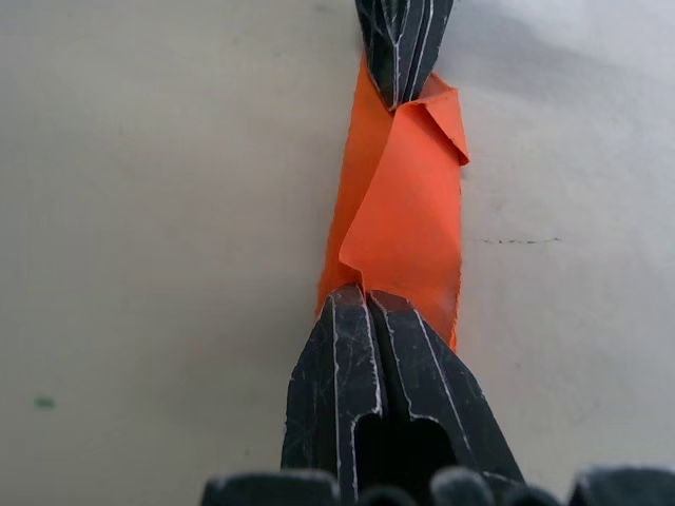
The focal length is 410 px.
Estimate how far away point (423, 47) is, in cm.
13.1
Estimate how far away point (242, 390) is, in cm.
9.1
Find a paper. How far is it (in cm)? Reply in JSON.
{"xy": [406, 216], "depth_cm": 11.3}
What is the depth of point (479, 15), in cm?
18.4
